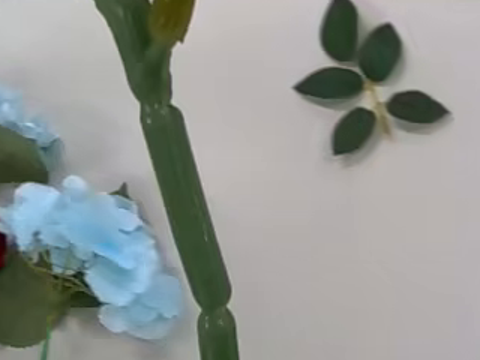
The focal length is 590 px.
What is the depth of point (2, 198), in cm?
59.4
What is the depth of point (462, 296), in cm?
37.7
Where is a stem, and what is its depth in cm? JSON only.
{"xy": [44, 351], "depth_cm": 49.5}
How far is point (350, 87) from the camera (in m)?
0.471
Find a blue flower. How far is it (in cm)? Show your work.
Location: (110, 245)
Edges: (28, 183), (177, 316)
Apparent span = sqrt((177 - 28)^2 + (316 - 183)^2) = 200 px
Physical span: about 15.6 cm
Distance = focal length * physical span / apparent span = 590 * 15.6 / 200 = 46.0 cm
